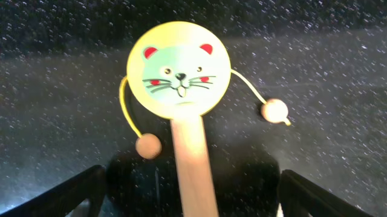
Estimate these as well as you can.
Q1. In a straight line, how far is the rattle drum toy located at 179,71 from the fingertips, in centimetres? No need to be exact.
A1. 5 centimetres

